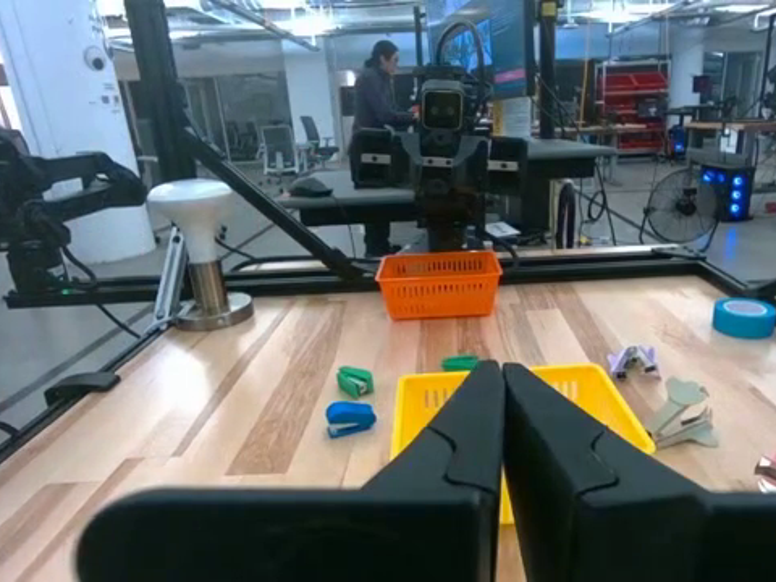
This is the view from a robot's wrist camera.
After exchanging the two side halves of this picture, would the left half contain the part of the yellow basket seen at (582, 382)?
yes
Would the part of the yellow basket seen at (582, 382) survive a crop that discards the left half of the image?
yes
